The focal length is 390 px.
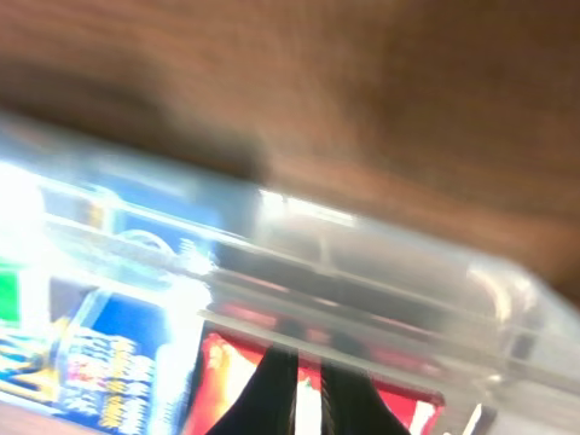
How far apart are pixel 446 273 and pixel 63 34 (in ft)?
0.570

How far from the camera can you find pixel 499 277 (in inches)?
5.86

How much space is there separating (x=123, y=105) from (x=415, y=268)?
0.429 feet

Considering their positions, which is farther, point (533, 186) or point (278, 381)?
point (533, 186)

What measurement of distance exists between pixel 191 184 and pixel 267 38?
6.1cm

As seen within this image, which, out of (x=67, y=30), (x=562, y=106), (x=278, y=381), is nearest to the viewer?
(x=278, y=381)

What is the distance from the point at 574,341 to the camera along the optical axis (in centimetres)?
15.1

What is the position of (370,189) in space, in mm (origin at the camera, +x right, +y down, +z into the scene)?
(31, -11, 148)

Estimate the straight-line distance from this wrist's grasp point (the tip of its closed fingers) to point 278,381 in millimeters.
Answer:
23

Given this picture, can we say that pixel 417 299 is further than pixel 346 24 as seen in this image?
Yes

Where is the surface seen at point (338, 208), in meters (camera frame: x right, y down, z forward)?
(0.019, -0.004, 0.152)

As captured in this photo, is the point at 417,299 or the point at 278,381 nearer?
the point at 278,381

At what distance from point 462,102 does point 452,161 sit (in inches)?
0.83

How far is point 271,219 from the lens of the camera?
6.11 inches

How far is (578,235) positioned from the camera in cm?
14.1

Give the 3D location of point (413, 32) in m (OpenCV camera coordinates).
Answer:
(0.043, -0.064, 0.132)

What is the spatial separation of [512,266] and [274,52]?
4.75 inches

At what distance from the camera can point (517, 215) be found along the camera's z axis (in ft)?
0.467

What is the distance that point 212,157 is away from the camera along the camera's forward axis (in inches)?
6.10

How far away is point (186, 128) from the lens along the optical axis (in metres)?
0.153

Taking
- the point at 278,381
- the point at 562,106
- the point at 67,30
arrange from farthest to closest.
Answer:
the point at 67,30 > the point at 562,106 > the point at 278,381

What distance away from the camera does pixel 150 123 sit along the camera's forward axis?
6.11 inches

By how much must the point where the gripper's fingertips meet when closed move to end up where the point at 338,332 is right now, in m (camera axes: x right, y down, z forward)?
(0.016, 0.013, 0.067)

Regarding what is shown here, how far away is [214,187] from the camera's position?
15.7 centimetres

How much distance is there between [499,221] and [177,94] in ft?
0.431

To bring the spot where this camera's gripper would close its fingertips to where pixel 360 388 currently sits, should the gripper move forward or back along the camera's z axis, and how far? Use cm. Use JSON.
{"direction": "back", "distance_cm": 2.5}

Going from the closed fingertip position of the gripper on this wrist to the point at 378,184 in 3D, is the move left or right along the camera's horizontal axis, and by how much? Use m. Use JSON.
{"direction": "right", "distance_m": 0.030}
